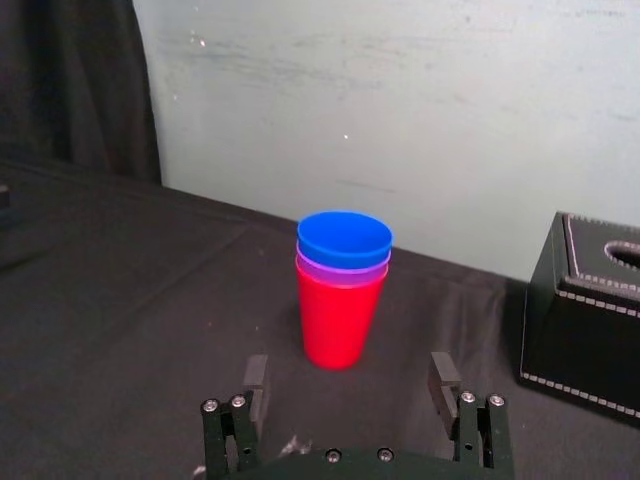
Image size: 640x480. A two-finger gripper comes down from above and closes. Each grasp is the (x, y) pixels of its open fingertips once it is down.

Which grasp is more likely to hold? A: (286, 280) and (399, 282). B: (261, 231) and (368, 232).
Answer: A

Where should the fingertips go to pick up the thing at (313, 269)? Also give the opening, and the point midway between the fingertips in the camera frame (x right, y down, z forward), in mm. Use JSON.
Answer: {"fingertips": [[281, 261], [402, 274]], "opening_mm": 84, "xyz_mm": [12, 15, 274]}

